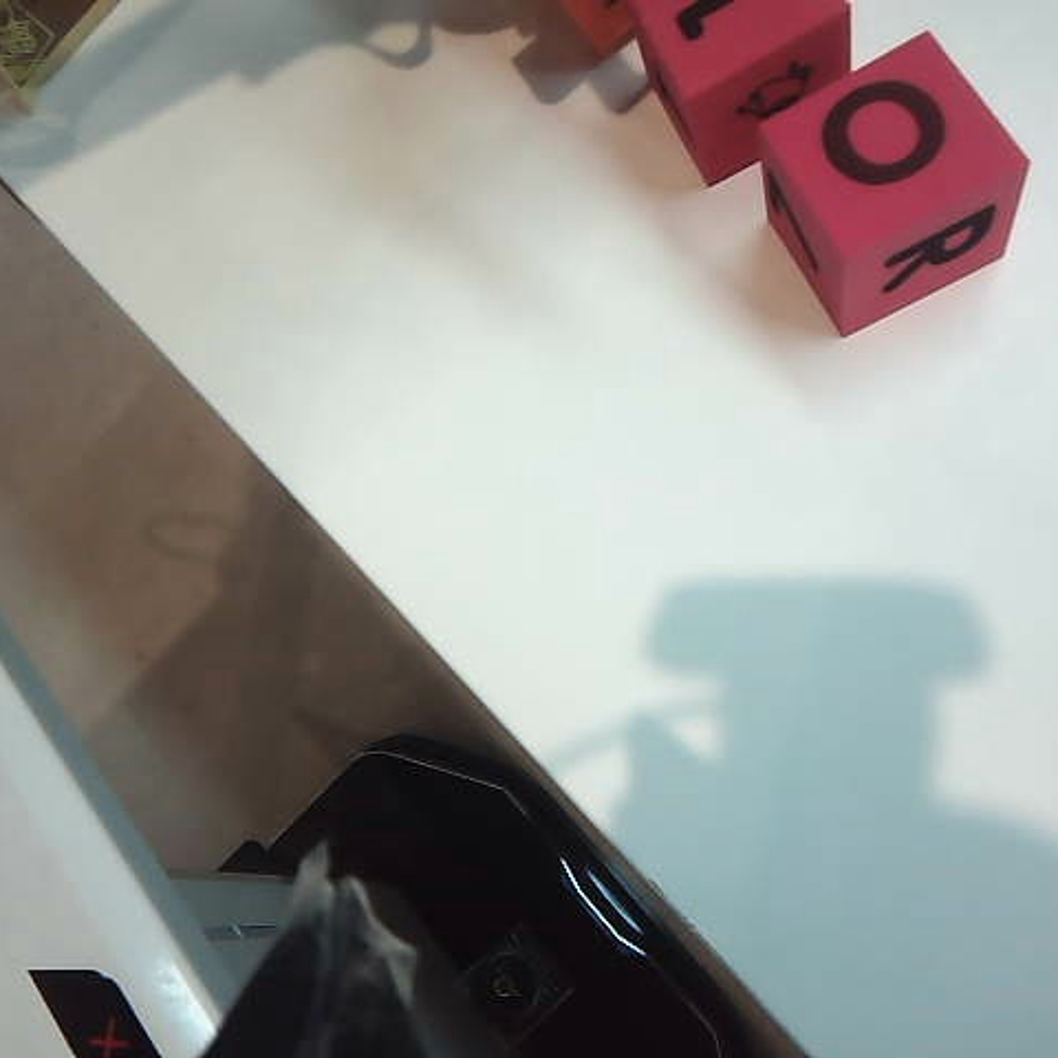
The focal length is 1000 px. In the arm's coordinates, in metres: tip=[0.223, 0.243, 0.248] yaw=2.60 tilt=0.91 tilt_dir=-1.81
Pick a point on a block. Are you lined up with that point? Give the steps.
Block: at (893, 175)
Going straight down, the gripper lands at: (675, 875)
Error right in the image ≈ 0.074 m
Error up in the image ≈ 0.178 m
Image right, in the arm's axes = (cos(yaw), sin(yaw)) = (cos(2.60), sin(2.60)) = (-0.857, 0.516)
Image up, in the arm's axes = (-sin(yaw), cos(yaw)) = (-0.516, -0.857)
Move = error right · image right + error up · image up = 0.074 · (-0.857, 0.516) + 0.178 · (-0.516, -0.857) = (-0.155, -0.114) m
New position = tip + move = (0.223, 0.243) + (-0.155, -0.114) = (0.068, 0.129) m
Distance to move = √((-0.155)² + (-0.114)²) = 0.192 m
Lined up (within 0.02 m)? 0.192 ≥ 0.02, so no
